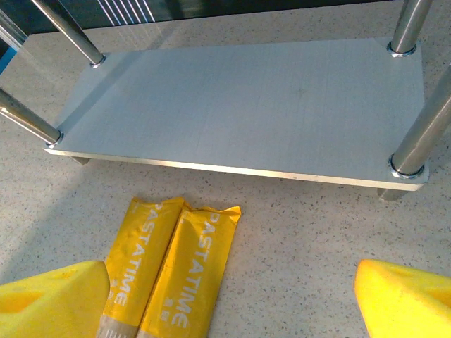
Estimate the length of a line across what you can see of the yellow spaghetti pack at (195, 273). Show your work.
Real span ≈ 6.9 cm
Edges: (163, 265), (221, 281)
Span in pixels = √((221 - 163)² + (281 - 265)²) = 60 px
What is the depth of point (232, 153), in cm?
32.1
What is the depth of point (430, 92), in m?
0.360
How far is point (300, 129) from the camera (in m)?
0.312
